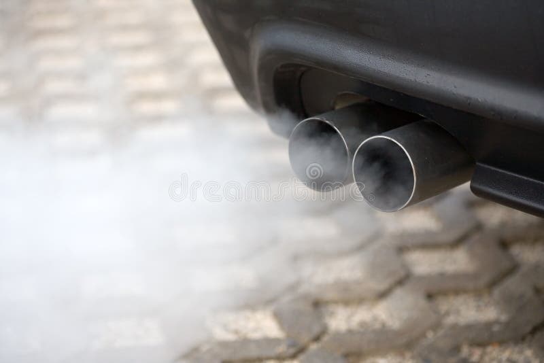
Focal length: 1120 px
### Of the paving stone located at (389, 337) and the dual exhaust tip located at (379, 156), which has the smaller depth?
the dual exhaust tip

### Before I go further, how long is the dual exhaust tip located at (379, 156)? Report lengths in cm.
roughly 18.7cm

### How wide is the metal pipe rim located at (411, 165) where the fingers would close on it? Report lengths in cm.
roughly 7.4cm

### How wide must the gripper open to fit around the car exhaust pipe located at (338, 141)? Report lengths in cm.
roughly 7.6cm

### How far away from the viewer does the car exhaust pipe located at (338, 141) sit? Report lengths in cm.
roughly 115.8cm

